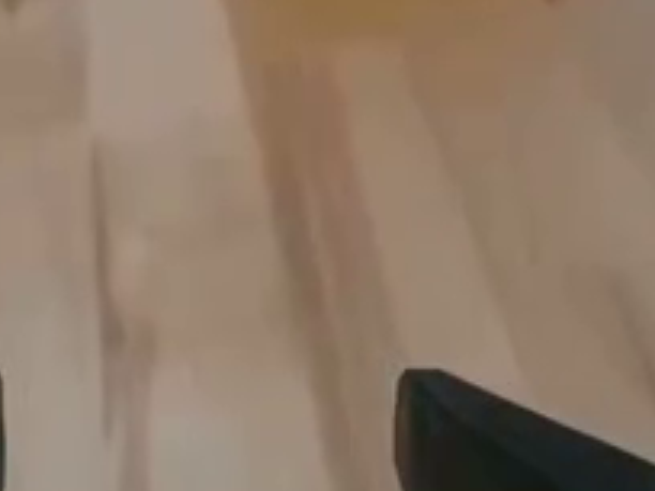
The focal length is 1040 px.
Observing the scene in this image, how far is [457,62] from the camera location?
315 millimetres

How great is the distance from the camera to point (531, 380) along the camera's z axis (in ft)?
0.794

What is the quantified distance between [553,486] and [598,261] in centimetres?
18.8

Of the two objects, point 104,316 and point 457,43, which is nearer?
point 104,316

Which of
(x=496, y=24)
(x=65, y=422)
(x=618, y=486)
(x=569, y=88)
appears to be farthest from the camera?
(x=496, y=24)

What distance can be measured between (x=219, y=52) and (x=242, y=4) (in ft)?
0.082

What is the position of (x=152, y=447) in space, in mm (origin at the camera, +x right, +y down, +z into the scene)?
(-39, 45, 231)

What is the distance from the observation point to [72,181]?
0.289 meters

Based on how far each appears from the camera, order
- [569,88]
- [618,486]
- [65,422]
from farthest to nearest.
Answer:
1. [569,88]
2. [65,422]
3. [618,486]

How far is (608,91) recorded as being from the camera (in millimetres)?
303

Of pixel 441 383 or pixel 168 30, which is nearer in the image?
pixel 441 383

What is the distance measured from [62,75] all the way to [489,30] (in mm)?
130

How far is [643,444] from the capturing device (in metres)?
0.231

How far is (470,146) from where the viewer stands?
0.958ft

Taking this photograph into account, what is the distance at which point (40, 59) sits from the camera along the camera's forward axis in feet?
1.074

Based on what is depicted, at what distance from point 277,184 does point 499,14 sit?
0.307 feet

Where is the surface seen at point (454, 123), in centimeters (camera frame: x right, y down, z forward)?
(3.3, -3.3, 29.8)

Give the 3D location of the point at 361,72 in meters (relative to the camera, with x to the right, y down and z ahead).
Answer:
(0.008, -0.051, 0.314)

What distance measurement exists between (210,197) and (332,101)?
49 millimetres

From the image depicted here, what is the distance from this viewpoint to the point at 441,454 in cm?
9.9

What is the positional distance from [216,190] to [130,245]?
0.029 meters

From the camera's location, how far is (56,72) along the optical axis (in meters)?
0.322
